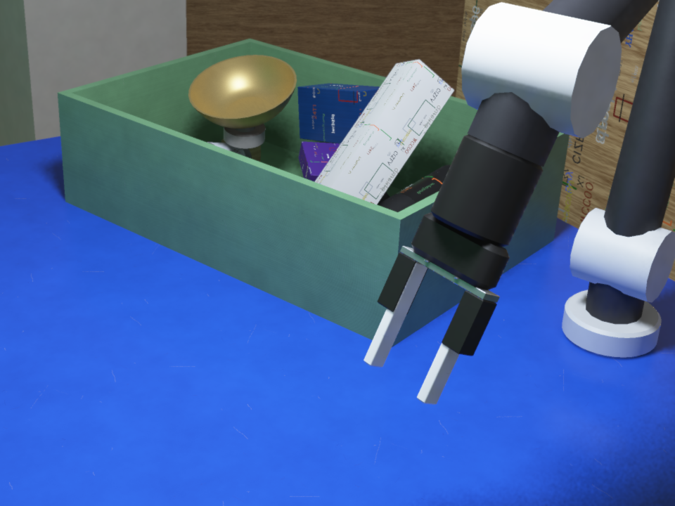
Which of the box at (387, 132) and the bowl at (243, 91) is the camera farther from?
bowl

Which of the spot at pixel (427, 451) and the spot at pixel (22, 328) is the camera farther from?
spot at pixel (22, 328)

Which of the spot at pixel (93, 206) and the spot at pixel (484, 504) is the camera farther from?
spot at pixel (93, 206)

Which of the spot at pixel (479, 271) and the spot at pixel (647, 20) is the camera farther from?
spot at pixel (647, 20)

